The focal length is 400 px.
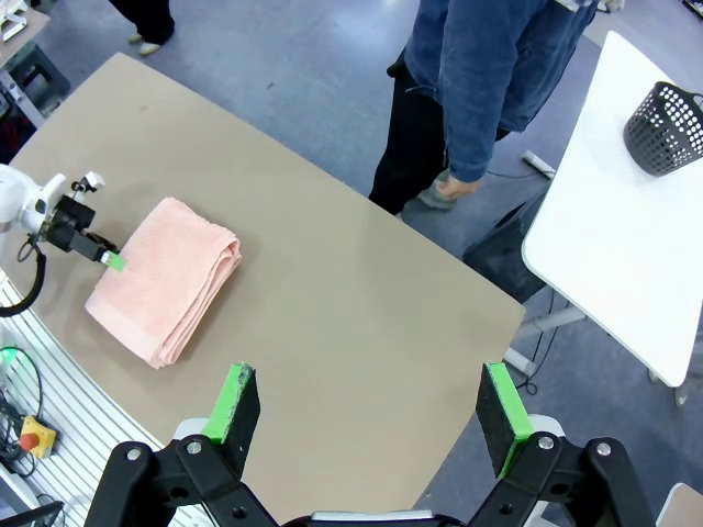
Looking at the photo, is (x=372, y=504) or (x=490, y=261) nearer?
(x=372, y=504)

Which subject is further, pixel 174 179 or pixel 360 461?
pixel 174 179

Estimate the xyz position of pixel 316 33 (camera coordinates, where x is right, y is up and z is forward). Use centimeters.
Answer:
(-20.6, 138.5, 203.0)

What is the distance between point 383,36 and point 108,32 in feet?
6.000

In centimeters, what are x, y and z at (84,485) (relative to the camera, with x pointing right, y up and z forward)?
(-62.0, -49.7, 67.3)

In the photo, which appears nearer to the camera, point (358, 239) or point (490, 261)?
point (358, 239)

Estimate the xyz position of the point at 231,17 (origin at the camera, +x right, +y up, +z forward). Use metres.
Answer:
(-0.746, 1.567, 2.026)

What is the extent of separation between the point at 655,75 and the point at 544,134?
94.6 cm

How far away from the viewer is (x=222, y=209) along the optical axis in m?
0.735

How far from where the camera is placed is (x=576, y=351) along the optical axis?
5.429 ft

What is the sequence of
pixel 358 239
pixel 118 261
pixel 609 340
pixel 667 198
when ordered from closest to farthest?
pixel 118 261 < pixel 358 239 < pixel 667 198 < pixel 609 340

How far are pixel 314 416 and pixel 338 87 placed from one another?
1.745 metres

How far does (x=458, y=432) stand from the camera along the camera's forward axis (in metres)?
0.663

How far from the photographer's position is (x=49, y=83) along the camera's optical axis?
5.627ft

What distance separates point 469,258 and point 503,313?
2.798 feet

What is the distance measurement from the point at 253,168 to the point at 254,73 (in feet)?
4.769

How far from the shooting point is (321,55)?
77.73 inches

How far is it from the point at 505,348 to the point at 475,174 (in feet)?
1.184

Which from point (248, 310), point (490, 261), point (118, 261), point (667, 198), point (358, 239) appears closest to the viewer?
point (118, 261)

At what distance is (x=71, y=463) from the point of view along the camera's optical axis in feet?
2.244

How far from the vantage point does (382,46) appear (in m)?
2.043

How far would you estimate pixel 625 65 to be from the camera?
3.467 ft

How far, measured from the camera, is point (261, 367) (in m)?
0.663
